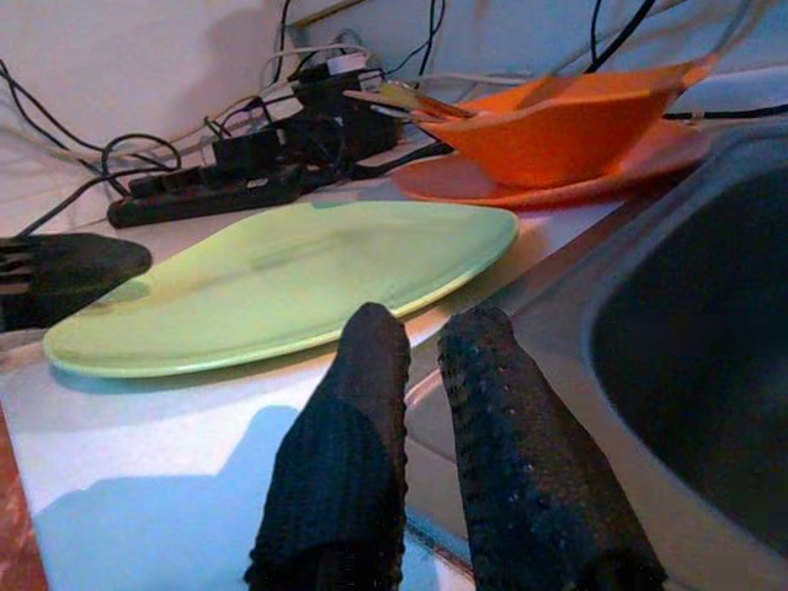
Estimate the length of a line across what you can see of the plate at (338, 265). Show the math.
Physical span ~ 22.9 cm
Endpoints: (44, 349), (514, 215)
Apparent span = sqrt((514 - 44)**2 + (349 - 215)**2) = 489 px
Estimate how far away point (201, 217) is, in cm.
54.8
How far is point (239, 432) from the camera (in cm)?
16.1
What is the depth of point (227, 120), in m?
0.719
